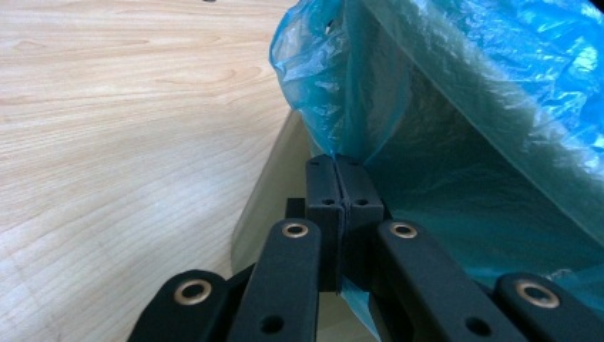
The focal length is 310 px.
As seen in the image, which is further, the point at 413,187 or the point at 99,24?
the point at 99,24

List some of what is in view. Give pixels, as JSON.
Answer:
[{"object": "blue film", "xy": [440, 91]}]

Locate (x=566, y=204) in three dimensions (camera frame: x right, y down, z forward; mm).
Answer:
(62, 8, 71)

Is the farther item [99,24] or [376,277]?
[99,24]

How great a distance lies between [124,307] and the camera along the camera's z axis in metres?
0.17

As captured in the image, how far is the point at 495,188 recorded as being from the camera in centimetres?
8.6

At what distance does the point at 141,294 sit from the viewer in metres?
0.18

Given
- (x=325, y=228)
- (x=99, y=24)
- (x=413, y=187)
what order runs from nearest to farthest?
(x=325, y=228)
(x=413, y=187)
(x=99, y=24)

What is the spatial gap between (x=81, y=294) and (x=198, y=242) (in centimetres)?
7.2

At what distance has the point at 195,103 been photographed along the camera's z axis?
30.1 cm

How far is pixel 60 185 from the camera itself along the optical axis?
197 mm

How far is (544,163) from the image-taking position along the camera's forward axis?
0.07m

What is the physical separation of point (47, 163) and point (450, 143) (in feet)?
0.78

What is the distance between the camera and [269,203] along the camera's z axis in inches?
7.37

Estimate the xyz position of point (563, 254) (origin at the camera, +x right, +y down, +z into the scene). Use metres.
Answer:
(0.069, 0.022, 0.080)

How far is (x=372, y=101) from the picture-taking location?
103 millimetres

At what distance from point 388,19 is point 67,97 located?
0.26m

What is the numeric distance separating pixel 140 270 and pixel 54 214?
61 millimetres
